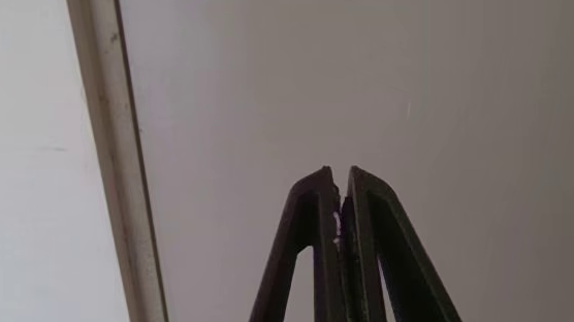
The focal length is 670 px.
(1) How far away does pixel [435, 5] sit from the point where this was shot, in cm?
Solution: 58.0 centimetres.
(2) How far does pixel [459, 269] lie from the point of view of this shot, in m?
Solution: 0.731 metres.
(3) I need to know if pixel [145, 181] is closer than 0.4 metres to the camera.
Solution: No.
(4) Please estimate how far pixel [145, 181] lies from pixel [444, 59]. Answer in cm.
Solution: 32.1 centimetres.
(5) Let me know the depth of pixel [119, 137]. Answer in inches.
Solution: 26.5 inches.
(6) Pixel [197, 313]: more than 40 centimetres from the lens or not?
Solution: Yes.
